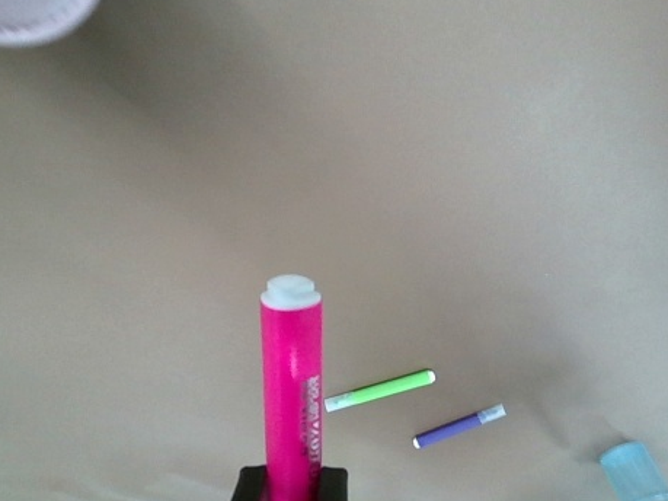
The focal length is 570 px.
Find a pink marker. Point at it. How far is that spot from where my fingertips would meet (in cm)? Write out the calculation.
Where the fingertips would meet: pixel (292, 500), depth: about 16.4 cm
Pink marker: pixel (291, 309), depth: about 13.5 cm
Forward = object depth - fingertip depth = 13.5 - 16.4 = -2.9 cm
Right of the fingertips: about 0.2 cm
Down from the fingertips: about -5.7 cm
Distance = sqrt(forward^2 + right^2 + down^2) = sqrt((-2.9)^2 + 0.2^2 + (-5.7)^2) = 6.4 cm
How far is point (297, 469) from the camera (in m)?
0.15
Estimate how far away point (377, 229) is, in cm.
47.5
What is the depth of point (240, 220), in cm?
44.1
